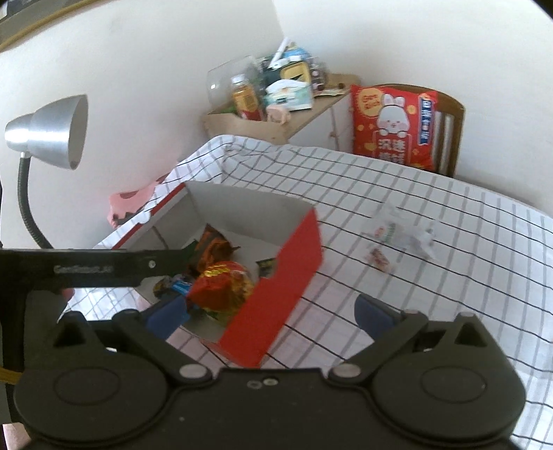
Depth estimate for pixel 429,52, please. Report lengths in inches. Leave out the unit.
27.8
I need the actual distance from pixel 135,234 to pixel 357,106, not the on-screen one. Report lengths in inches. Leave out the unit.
36.1
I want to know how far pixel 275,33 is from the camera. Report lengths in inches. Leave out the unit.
37.6
